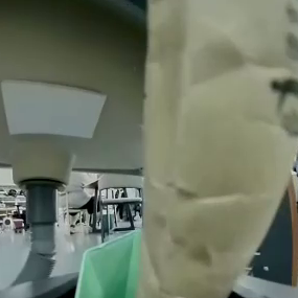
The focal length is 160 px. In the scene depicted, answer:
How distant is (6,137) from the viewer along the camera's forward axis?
0.442 ft

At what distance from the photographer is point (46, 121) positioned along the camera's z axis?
13.8cm

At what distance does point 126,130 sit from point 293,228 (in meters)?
0.325

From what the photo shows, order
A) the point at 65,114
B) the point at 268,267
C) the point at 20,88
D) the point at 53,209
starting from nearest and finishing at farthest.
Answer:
the point at 20,88
the point at 65,114
the point at 53,209
the point at 268,267

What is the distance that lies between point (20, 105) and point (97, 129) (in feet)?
0.258

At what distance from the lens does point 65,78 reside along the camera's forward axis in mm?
119

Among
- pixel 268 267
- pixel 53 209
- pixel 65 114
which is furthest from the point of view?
pixel 268 267

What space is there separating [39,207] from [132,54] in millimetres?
180

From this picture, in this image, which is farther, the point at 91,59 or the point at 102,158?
the point at 102,158

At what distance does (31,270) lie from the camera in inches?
4.53

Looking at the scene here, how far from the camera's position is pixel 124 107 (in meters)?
0.164

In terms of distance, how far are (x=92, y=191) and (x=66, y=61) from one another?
2.443 meters

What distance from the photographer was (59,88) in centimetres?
12.0

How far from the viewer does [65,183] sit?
18.9 cm

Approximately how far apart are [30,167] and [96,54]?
132 mm

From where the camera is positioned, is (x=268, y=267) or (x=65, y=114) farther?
(x=268, y=267)

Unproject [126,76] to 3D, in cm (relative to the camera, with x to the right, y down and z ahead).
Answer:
(-1.8, -6.3, 13.7)

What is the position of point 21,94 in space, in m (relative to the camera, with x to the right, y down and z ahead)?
(-0.099, -0.049, 0.109)

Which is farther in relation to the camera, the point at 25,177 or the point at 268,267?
the point at 268,267

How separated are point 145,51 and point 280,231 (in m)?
0.341

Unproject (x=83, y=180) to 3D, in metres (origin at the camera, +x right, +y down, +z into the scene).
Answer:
(-0.991, 0.444, 2.279)

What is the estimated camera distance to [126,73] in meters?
0.135

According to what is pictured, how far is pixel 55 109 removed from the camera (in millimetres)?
132
